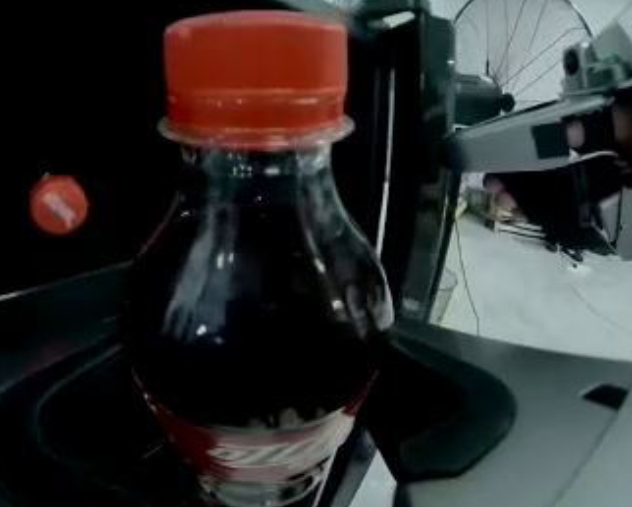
**Question:** I want the one farther from the camera, the point at (421,209) or the point at (395,75).
(A) the point at (421,209) (B) the point at (395,75)
**Answer:** A

**Question:** How far is the point at (395,75) located from the point at (73,207)?
(A) 20.5 inches (B) 39.6 inches (C) 5.5 inches (D) 10.6 inches
**Answer:** D

**Question:** The point at (391,77) is how far from the camera?
(A) 9.5 inches (B) 17.5 inches (C) 32.2 inches (D) 59.3 inches
**Answer:** A

**Question:** Using depth, how far is the point at (521,162) from the point at (421,209)?
(A) 5.0 inches (B) 3.3 inches (C) 7.5 inches
**Answer:** A

**Question:** Where along the depth axis is the point at (375,112), counting from the camera?
(A) 9.8 inches (B) 19.1 inches (C) 37.3 inches (D) 5.0 inches
**Answer:** A

**Question:** What distance is the point at (73,207) from the camera at?
(A) 1.1 inches (B) 2.2 inches (C) 4.4 inches
**Answer:** C

**Question:** Find the depth of the point at (521,162).
(A) 13.8 inches (B) 20.6 inches (C) 9.2 inches (D) 6.2 inches
**Answer:** D

